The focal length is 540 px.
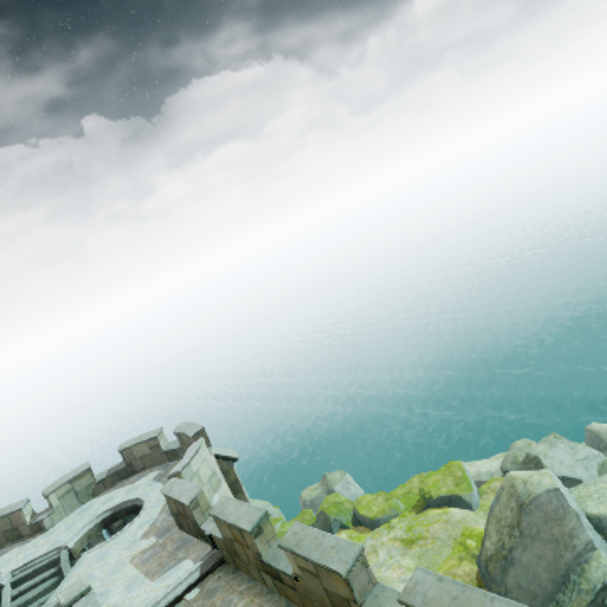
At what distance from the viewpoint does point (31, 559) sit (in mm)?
22298

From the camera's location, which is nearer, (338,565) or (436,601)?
(436,601)

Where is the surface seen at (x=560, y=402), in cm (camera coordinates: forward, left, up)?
(6178, -2790, -1040)

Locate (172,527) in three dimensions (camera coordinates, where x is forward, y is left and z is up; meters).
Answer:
(19.49, 4.61, -7.61)

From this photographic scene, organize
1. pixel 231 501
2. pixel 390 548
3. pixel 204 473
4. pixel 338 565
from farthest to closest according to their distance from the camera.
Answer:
pixel 390 548
pixel 204 473
pixel 231 501
pixel 338 565

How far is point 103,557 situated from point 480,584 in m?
15.4

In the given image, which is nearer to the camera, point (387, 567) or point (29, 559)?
point (29, 559)

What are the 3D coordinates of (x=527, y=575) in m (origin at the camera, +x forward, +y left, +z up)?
(23.17, -8.77, -10.60)

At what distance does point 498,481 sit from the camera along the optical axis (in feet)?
106

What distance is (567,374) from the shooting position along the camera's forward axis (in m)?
67.6

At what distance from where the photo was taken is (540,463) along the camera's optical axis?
93.8 feet

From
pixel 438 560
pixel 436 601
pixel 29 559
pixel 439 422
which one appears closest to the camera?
pixel 436 601

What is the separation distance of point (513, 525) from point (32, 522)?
2079 centimetres

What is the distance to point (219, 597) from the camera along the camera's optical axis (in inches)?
594

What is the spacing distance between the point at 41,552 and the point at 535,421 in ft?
172

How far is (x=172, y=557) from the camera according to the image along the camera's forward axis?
17.5 meters

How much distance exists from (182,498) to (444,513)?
58.1 ft

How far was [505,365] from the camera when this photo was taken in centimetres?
7887

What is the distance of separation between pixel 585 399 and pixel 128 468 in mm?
50579

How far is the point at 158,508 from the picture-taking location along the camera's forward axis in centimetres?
2156

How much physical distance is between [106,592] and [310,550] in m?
8.96

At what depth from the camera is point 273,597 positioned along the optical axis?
556 inches

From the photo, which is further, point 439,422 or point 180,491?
point 439,422
